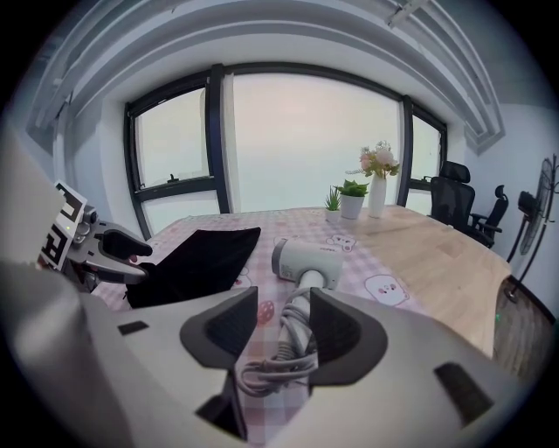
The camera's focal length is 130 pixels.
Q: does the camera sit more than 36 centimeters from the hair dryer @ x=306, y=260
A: No
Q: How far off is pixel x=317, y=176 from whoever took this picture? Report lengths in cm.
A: 100.2 centimeters
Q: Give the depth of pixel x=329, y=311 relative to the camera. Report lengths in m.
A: 0.074 meters
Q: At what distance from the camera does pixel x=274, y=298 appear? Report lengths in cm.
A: 20.2 centimeters
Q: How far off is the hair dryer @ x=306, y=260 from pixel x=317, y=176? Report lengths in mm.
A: 946 millimeters
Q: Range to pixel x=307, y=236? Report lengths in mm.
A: 399 millimeters
